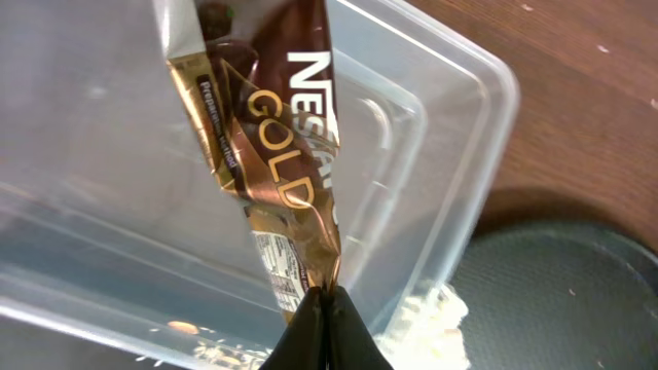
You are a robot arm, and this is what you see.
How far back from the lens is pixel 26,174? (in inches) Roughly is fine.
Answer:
about 9 in
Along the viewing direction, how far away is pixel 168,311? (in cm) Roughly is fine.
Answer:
about 25 cm
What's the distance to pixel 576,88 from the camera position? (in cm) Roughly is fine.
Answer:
about 29 cm
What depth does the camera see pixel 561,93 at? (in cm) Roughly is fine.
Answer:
about 28 cm
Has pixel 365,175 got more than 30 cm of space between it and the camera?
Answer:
nope
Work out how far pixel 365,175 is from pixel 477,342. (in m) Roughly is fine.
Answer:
about 0.18 m
